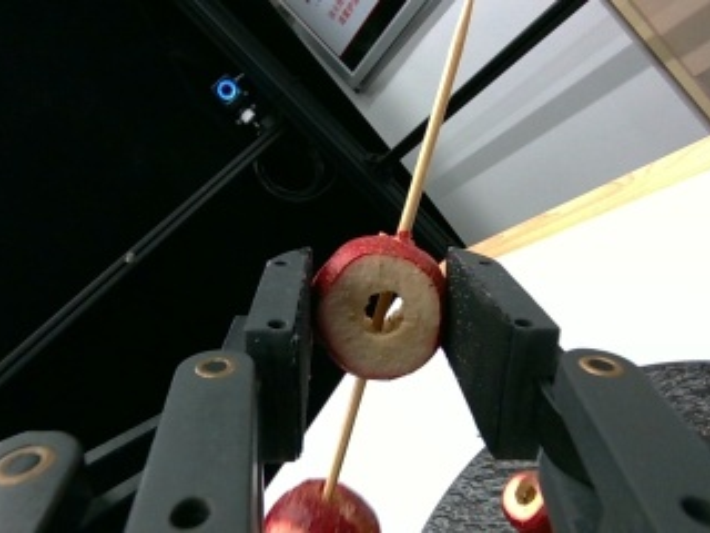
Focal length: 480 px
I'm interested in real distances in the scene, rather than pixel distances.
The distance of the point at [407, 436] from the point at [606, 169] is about 136.9 cm.
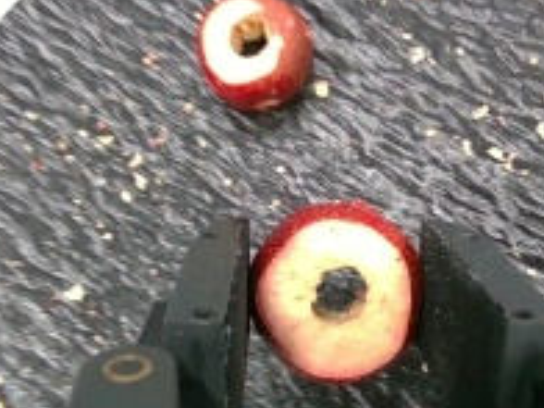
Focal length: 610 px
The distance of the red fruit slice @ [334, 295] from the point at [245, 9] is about 7.9 cm.
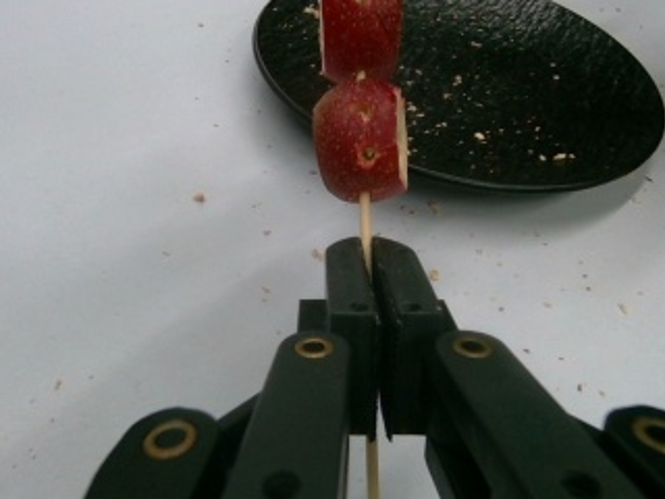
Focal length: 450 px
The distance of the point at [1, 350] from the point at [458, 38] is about 27.5 cm.
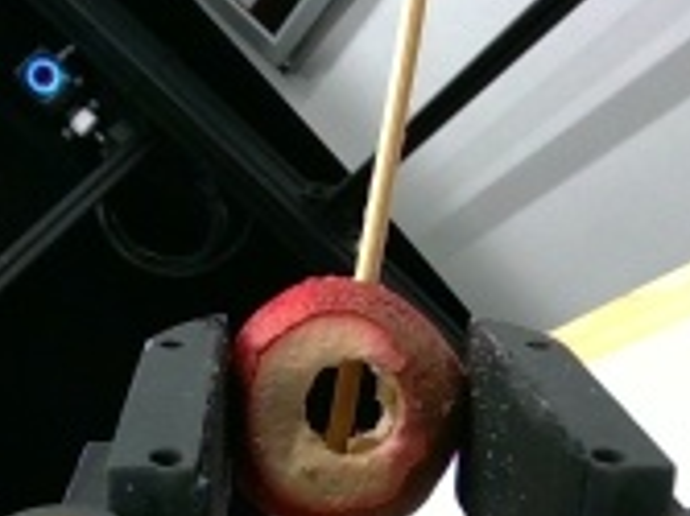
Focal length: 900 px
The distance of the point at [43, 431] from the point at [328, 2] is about 90.4 cm.
